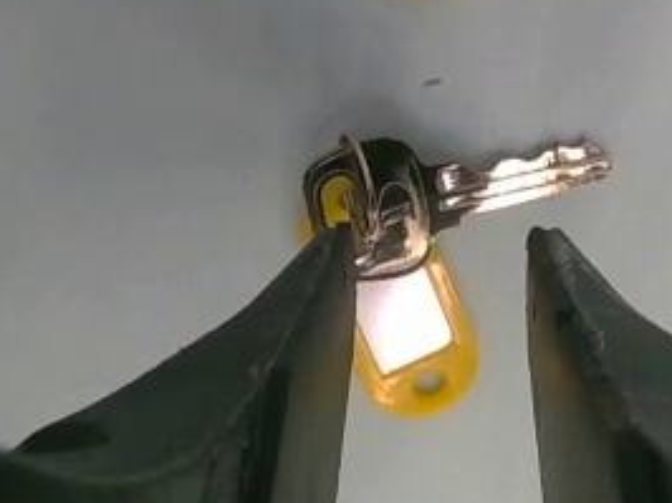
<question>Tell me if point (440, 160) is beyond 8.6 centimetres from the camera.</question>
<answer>yes</answer>
